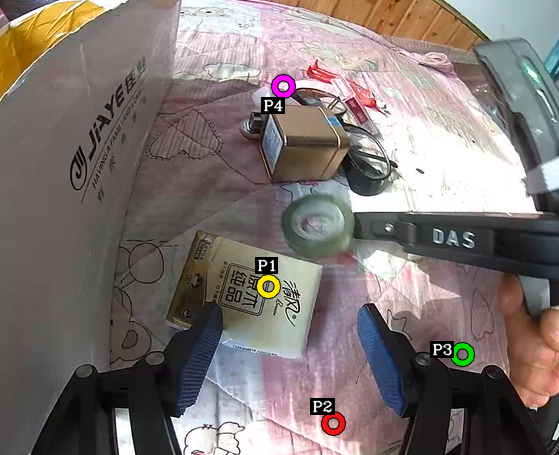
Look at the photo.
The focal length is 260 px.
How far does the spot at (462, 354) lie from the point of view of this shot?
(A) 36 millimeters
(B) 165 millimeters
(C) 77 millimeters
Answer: (B) 165 millimeters
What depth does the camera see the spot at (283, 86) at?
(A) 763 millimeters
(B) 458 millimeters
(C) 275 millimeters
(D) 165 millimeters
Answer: (C) 275 millimeters
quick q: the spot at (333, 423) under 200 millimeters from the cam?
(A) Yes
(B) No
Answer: (A) Yes
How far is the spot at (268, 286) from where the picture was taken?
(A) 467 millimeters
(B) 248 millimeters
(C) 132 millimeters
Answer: (C) 132 millimeters
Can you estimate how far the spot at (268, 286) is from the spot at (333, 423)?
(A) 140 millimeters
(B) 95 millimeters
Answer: (B) 95 millimeters
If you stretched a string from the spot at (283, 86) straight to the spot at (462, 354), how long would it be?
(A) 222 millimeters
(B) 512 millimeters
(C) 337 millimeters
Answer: (C) 337 millimeters
